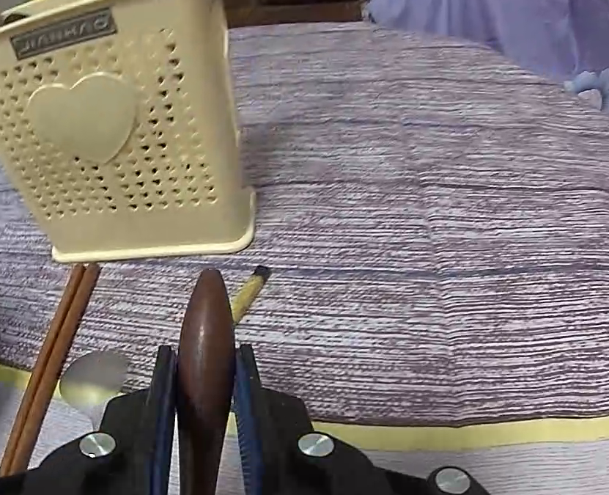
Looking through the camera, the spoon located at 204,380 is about 10.4 centimeters away.
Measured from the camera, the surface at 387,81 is 40.8 centimeters away.
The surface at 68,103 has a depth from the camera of 18.3 centimeters.
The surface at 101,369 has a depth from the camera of 20.2 centimeters.
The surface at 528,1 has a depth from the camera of 64.7 centimeters.
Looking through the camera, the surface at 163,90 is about 18.9 centimeters away.
